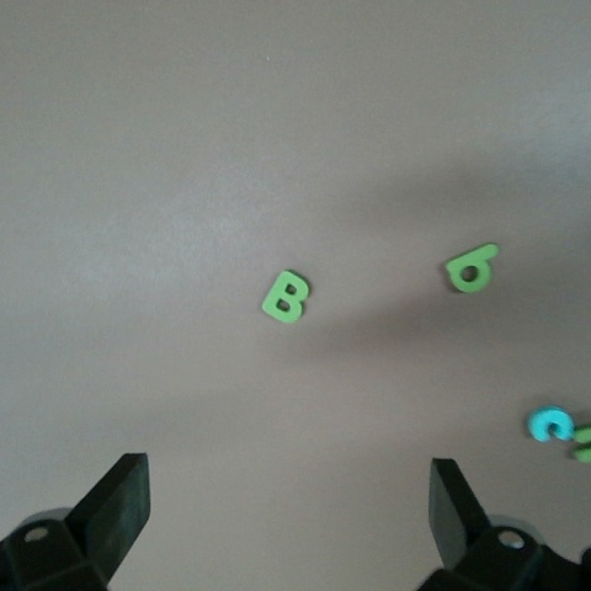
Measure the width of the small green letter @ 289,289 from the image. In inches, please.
1.0 inches
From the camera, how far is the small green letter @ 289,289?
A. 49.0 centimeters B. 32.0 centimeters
B. 32.0 centimeters
